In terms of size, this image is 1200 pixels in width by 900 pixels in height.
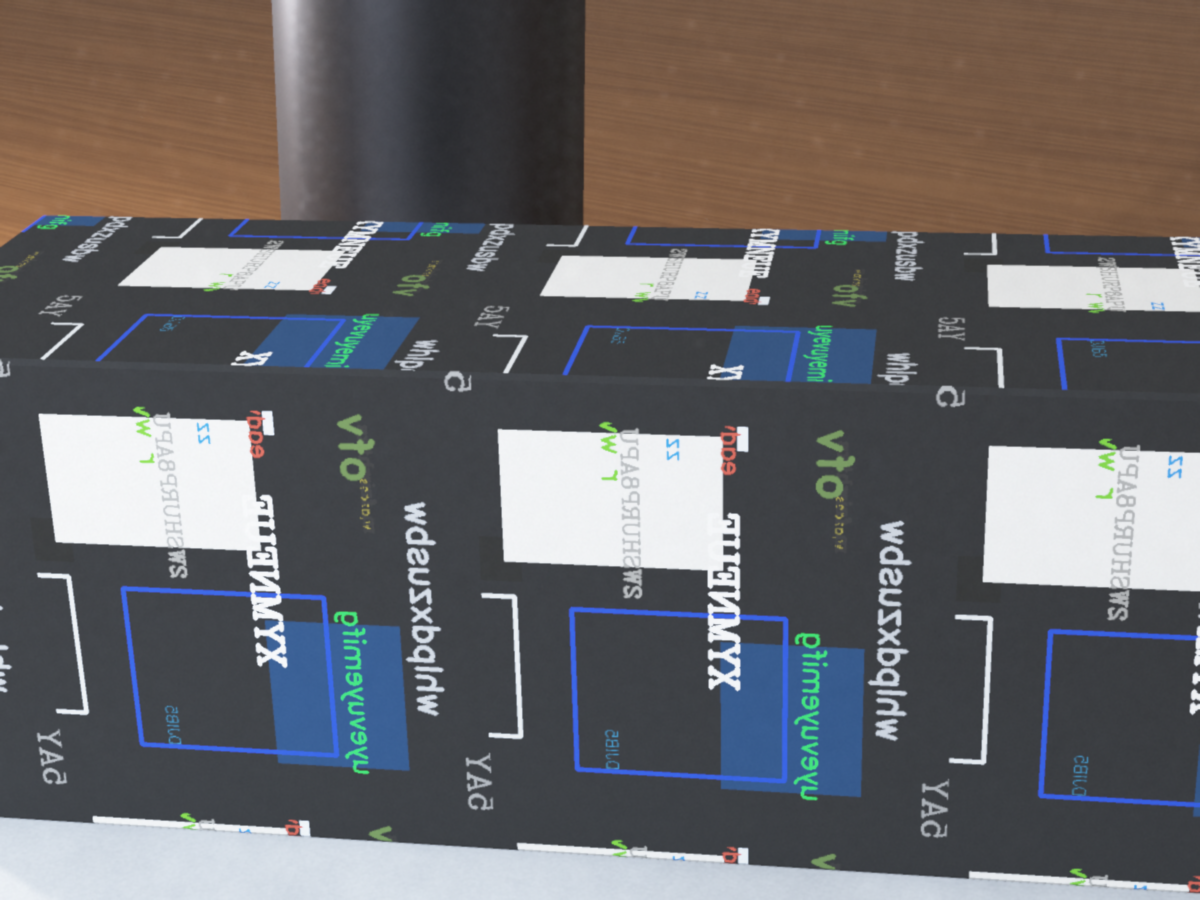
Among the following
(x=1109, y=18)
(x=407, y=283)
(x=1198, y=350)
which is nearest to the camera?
(x=1198, y=350)

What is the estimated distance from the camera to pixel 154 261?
0.35m

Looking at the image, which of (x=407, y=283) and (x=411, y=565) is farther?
(x=407, y=283)

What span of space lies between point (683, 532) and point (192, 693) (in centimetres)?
8.1

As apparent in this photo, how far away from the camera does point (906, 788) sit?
12.34 inches

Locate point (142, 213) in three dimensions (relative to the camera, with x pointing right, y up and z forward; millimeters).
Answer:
(-260, 135, 1231)

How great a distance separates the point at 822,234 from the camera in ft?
1.17

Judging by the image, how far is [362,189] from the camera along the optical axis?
0.51 metres

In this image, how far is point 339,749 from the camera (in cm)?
32.6

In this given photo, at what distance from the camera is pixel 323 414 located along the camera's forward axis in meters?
0.30

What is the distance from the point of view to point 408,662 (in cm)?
31.8

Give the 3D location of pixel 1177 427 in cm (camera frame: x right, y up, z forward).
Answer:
(7.6, 0.3, 28.6)

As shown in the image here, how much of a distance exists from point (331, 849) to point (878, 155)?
3.369ft

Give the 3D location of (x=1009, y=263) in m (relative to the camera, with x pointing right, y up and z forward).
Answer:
(0.064, 0.029, 0.339)

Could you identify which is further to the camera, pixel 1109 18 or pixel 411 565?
pixel 1109 18

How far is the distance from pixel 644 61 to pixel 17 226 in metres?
0.53

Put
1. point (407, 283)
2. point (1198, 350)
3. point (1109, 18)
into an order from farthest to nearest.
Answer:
point (1109, 18) > point (407, 283) > point (1198, 350)

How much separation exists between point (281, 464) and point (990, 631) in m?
0.10

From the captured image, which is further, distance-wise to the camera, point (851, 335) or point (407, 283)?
point (407, 283)

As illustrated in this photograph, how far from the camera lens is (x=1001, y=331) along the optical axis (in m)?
0.31

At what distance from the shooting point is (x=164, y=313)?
327mm

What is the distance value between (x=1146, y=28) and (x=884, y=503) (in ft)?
4.66

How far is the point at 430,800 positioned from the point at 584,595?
1.71 inches
